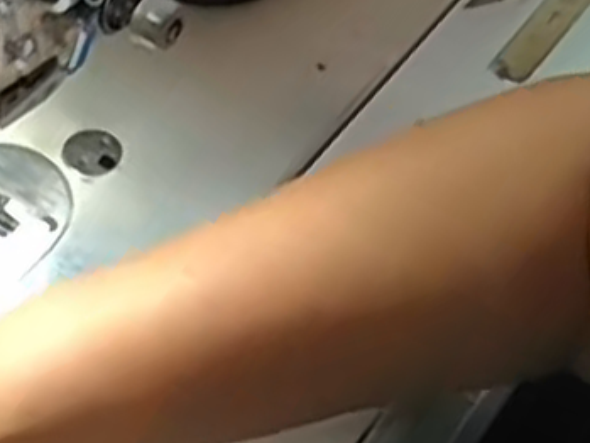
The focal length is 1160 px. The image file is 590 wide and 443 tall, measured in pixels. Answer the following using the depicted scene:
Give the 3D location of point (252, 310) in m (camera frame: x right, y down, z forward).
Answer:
(-0.012, 0.025, 0.325)

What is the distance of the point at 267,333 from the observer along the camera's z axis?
328 millimetres

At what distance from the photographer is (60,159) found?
0.481m

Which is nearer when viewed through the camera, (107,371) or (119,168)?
(107,371)

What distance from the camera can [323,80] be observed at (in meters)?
0.517

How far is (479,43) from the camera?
1.730 ft

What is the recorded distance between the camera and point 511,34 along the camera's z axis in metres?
0.534

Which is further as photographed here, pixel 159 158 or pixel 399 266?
pixel 159 158

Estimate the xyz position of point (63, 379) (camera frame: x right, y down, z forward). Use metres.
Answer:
(-0.064, 0.044, 0.320)

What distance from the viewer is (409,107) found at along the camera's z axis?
1.681 ft

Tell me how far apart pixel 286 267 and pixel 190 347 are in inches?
1.38

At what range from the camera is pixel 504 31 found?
0.534 metres

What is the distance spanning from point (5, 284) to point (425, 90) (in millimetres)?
199

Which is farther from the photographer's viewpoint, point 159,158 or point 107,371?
point 159,158

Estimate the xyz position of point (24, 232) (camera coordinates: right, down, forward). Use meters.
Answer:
(-0.107, 0.004, 0.461)

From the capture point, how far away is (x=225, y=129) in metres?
0.498

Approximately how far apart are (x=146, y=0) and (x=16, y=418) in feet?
0.436

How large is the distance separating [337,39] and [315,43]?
0.44 inches

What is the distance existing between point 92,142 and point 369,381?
18.7 centimetres

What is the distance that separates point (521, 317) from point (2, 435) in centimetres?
15.9

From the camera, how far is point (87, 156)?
48.2 cm
